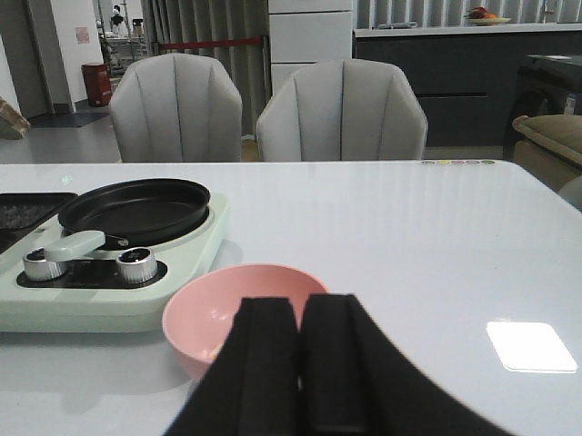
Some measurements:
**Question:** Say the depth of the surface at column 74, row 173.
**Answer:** It's roughly 87.1 centimeters from the lens.

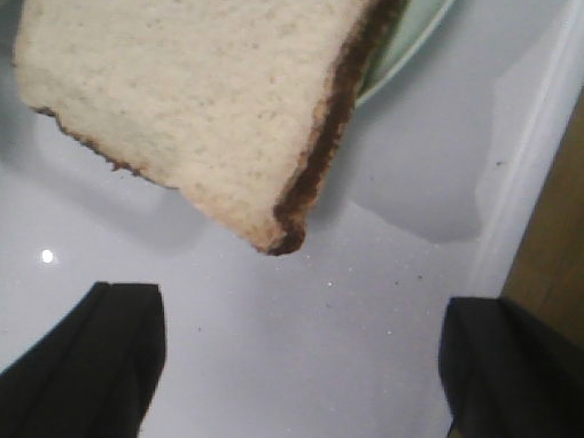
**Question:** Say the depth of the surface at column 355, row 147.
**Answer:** It's roughly 19.2 centimeters from the lens.

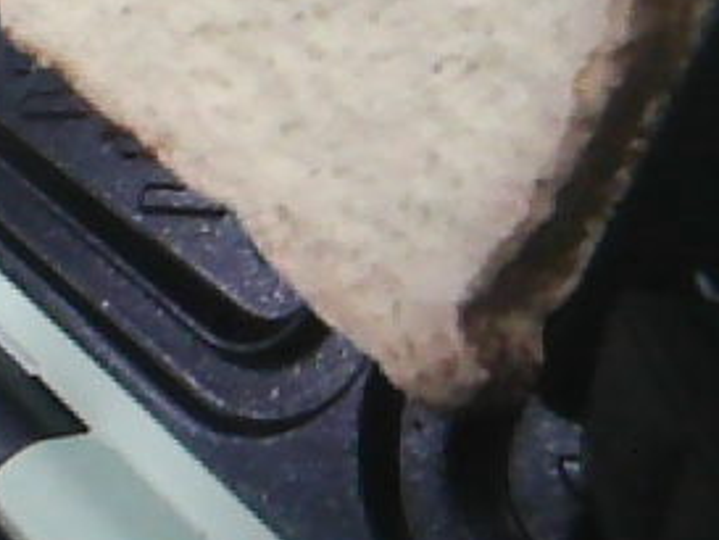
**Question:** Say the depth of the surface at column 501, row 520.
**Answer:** It's roughly 16.1 centimeters from the lens.

